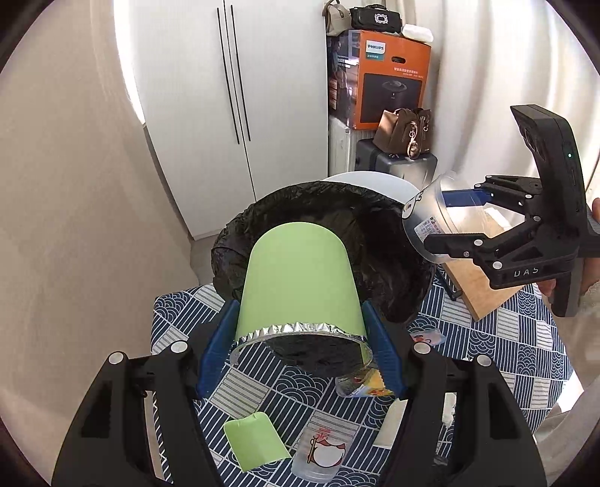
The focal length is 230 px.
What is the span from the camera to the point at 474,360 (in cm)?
5.9

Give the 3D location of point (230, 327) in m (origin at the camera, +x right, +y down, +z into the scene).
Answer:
(-0.030, 0.036, 0.093)

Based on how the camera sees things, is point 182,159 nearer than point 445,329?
No

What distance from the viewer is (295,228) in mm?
132

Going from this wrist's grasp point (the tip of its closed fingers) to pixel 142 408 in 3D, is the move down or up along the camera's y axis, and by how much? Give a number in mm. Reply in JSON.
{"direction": "down", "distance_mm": 23}

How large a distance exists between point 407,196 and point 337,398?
507 millimetres

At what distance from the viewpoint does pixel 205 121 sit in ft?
3.284

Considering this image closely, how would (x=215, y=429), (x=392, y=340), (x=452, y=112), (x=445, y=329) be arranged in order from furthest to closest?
(x=452, y=112), (x=445, y=329), (x=215, y=429), (x=392, y=340)

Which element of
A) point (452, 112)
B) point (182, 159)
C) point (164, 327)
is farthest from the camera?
point (182, 159)

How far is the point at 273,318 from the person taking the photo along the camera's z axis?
3.55 inches

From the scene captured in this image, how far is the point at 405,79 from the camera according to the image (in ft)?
2.732

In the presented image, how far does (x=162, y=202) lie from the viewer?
3.552 feet

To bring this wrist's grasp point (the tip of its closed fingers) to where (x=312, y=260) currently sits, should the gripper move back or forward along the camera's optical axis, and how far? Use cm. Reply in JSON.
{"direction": "back", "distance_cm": 2.1}

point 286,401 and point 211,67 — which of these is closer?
point 286,401

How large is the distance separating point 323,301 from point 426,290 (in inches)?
6.49

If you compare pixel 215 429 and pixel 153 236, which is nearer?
pixel 215 429

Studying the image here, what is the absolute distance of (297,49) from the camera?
2.792ft

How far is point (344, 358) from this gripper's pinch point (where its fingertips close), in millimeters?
85

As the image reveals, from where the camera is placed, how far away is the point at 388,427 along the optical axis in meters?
0.219

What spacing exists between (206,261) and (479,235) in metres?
1.477

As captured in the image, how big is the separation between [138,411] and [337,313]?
0.088m

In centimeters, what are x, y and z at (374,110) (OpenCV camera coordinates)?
(36.7, -65.3, 95.1)

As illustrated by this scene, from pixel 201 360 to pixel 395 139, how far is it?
109.4 centimetres

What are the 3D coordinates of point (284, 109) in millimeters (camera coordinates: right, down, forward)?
(-79, -721, 1087)

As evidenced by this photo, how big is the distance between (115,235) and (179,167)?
69.2cm

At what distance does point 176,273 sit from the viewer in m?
1.040

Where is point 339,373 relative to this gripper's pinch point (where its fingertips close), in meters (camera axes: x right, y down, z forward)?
(0.039, 0.090, 0.064)
